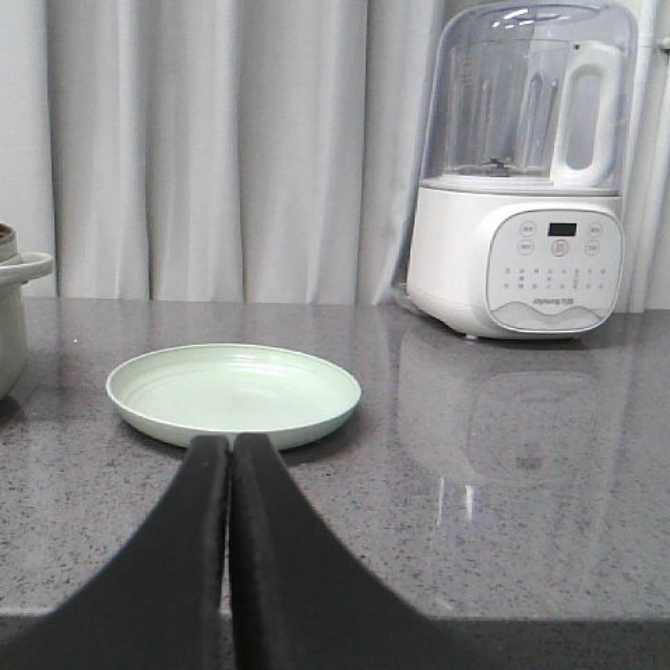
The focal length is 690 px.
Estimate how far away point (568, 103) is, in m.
0.757
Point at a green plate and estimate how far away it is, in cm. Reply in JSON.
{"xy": [233, 391], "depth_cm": 58.3}
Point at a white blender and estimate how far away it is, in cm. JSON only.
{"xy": [521, 175], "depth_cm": 79.7}
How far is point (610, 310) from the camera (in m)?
0.759
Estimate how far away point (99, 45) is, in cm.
87.7
